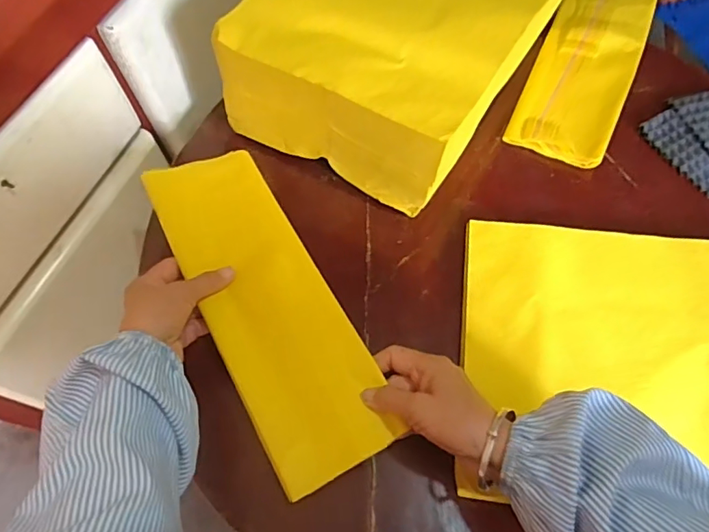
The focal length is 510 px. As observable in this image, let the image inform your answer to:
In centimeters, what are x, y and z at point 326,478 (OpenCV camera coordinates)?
(-2.3, 17.7, 43.1)

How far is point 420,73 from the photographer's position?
0.493 m

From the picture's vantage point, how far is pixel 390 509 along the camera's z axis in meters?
0.437

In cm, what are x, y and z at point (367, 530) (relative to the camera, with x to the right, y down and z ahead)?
(1.1, 22.2, 43.1)

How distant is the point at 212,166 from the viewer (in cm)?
56.8

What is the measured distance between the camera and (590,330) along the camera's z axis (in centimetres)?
49.9

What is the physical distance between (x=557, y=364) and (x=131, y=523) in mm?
370

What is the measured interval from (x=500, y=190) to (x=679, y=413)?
29.4cm

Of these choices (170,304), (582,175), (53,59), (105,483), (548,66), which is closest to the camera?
(105,483)

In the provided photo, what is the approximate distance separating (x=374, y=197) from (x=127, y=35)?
0.316 metres

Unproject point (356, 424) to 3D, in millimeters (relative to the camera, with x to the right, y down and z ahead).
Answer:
(2, 136, 441)

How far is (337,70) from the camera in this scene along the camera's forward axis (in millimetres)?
490

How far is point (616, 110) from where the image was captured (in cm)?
61.1

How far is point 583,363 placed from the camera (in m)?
0.485

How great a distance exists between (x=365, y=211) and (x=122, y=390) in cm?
31.2

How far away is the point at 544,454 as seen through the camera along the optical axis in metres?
0.343

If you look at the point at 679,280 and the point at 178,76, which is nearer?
the point at 679,280

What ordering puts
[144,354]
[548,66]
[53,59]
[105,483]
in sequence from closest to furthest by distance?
1. [105,483]
2. [144,354]
3. [53,59]
4. [548,66]

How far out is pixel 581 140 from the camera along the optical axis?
591 millimetres

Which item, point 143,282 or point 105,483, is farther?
point 143,282

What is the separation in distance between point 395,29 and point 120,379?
40.9 cm

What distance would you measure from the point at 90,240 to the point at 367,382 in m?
0.382

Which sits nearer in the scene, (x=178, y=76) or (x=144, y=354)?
(x=144, y=354)
